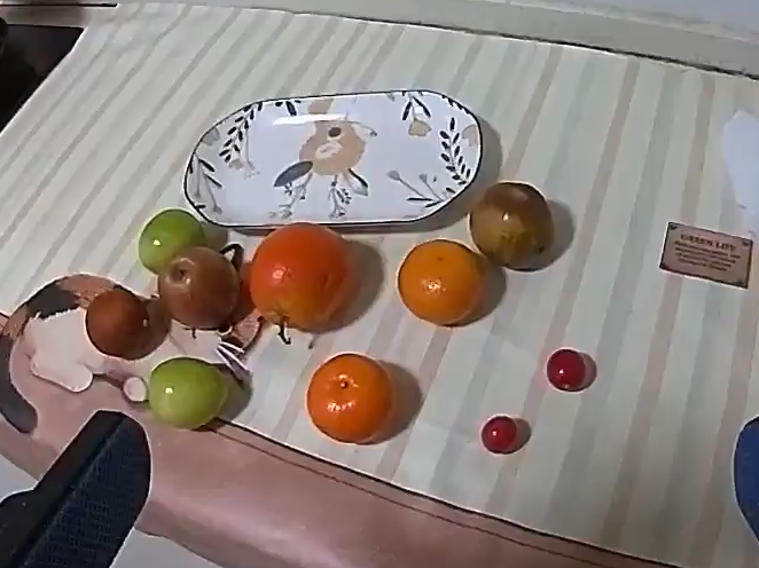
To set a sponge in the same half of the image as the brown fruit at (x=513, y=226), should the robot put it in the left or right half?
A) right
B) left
A) right
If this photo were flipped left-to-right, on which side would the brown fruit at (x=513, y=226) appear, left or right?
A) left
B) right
A) left
